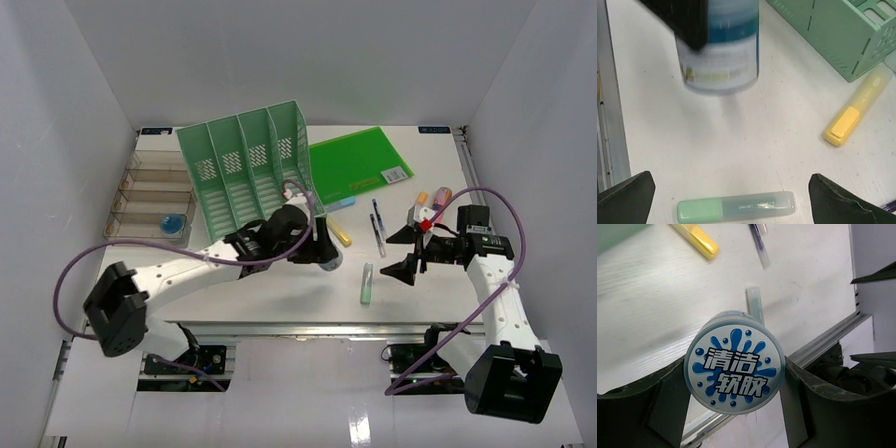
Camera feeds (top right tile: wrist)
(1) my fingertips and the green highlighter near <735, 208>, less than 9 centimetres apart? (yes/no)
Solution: no
